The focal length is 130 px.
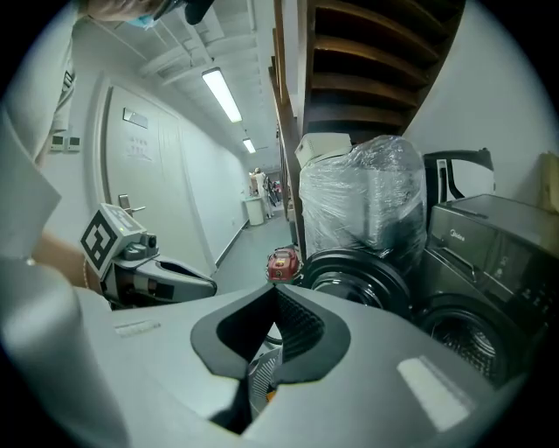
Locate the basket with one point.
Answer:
(259, 372)

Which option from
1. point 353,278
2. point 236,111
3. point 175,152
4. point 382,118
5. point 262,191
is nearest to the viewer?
point 353,278

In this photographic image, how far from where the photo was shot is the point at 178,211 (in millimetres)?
1191

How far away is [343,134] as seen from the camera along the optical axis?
72.4cm

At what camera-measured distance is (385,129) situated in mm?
1014

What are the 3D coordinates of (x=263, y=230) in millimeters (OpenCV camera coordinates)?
(-348, 192, 3117)

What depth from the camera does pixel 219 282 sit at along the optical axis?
59.35 inches

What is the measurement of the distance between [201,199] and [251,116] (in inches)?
81.30

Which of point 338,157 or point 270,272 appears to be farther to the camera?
point 270,272

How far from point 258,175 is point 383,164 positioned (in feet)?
12.507

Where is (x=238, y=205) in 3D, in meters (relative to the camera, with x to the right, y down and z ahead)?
(-1.013, -0.449, 3.329)

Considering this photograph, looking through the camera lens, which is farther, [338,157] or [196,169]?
[196,169]

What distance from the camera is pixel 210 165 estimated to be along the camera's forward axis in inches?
79.82

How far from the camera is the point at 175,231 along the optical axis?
43.66 inches

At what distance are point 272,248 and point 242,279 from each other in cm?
77.0

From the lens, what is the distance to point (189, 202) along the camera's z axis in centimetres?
139.3

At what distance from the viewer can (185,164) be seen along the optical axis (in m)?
1.332

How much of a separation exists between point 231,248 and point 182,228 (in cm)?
130.9
